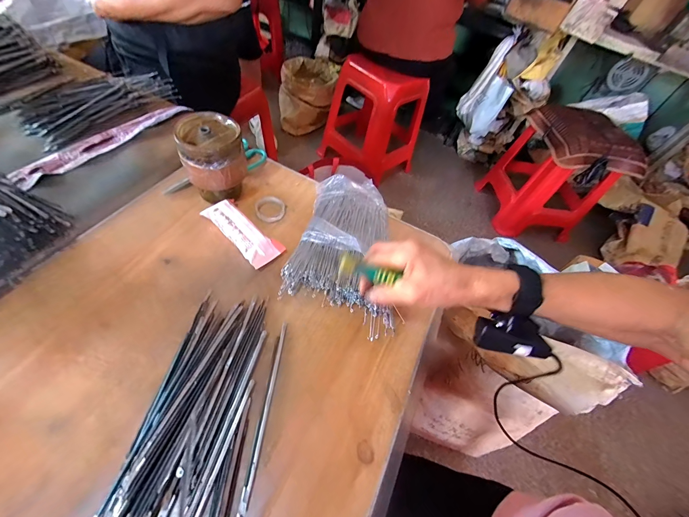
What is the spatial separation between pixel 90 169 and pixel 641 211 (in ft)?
6.666

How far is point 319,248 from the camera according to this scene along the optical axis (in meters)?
0.416

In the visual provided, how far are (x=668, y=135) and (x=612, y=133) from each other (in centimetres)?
87.8

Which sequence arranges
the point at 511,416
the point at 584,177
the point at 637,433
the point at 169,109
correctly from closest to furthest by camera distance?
the point at 169,109
the point at 511,416
the point at 637,433
the point at 584,177

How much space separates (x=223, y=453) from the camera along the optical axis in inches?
11.08

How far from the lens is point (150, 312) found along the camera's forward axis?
355 mm

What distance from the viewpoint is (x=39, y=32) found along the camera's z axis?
0.789 m

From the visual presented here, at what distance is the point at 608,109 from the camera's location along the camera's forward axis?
1465 millimetres

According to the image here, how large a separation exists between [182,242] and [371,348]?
297 millimetres

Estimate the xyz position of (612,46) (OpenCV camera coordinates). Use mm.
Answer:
(1161, -917, 1276)

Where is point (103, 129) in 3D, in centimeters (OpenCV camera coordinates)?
(-41.0, -22.0, 50.0)

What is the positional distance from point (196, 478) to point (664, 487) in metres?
1.381

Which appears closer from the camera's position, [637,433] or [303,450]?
[303,450]

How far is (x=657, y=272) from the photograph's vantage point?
106.0 centimetres

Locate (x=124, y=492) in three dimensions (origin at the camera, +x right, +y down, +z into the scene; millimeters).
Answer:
(-181, 192, 242)

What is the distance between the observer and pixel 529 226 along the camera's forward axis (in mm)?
1512

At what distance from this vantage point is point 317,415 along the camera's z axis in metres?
0.317

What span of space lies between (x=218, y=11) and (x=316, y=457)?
0.786 m

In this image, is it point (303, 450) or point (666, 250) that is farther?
point (666, 250)

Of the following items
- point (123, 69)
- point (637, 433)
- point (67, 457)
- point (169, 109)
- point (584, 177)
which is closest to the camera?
point (67, 457)

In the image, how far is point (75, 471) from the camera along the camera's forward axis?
261 millimetres

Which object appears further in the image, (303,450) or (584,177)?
(584,177)

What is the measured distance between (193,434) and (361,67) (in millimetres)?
1398
